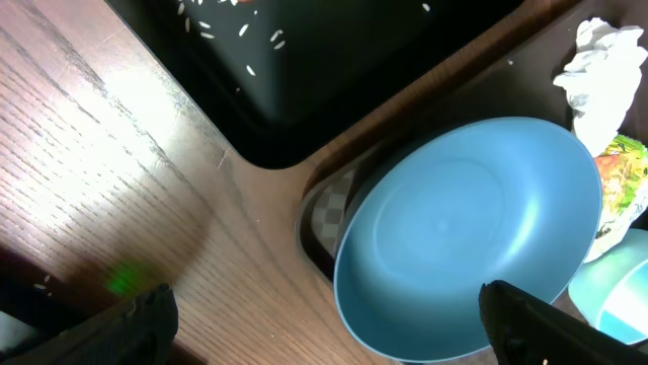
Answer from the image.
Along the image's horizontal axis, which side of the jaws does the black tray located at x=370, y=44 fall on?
right

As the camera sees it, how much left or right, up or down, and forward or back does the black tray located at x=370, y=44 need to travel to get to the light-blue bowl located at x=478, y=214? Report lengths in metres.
right 0.099m / down 0.110m / forward 0.070m

